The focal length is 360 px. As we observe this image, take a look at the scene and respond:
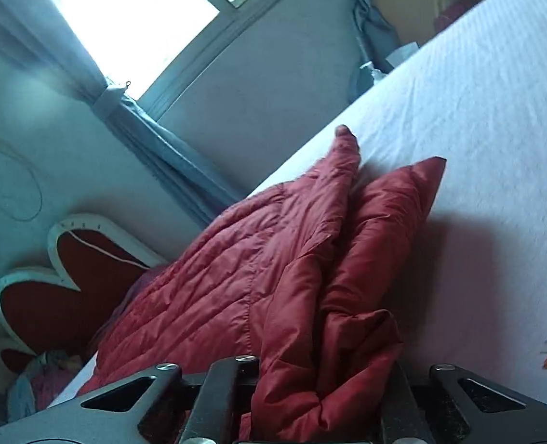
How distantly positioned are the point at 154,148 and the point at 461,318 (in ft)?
3.662

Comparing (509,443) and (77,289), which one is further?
(77,289)

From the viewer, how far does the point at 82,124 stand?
3.900ft

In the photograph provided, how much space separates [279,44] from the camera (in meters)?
1.149

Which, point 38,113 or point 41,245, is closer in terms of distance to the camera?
point 38,113

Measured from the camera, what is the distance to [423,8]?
3.313ft

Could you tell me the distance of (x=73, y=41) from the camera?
36.32 inches

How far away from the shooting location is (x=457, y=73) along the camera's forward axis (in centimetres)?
29.6

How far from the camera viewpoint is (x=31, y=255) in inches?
54.42

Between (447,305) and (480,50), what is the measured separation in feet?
0.911

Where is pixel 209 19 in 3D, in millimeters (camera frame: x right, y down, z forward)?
(-239, -727, 1123)

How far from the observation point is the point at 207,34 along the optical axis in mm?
1132

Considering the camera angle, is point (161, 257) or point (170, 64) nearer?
point (170, 64)

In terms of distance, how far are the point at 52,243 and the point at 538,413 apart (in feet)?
5.337

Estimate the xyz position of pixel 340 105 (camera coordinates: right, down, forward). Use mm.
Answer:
(240, -437, 1269)

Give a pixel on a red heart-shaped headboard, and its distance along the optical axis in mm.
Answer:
(64,290), 1433 mm

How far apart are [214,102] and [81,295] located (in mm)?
1021

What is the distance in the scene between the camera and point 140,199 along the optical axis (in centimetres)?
135.8
